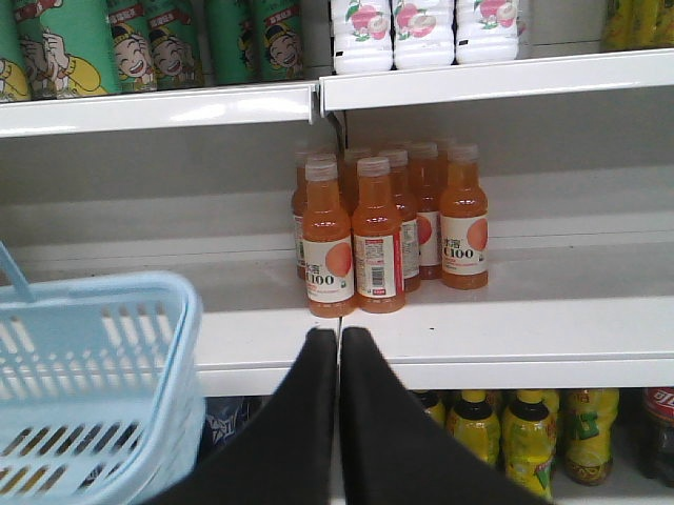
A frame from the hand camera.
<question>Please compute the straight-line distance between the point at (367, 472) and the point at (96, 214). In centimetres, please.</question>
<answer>95.0</answer>
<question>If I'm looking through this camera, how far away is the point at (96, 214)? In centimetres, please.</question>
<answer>91.2</answer>
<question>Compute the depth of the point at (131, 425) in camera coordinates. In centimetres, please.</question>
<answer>48.4</answer>
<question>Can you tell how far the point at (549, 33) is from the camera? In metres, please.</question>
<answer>0.763</answer>
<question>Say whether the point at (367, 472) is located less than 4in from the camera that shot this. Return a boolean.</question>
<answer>True</answer>
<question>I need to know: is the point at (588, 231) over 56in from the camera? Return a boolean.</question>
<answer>False</answer>
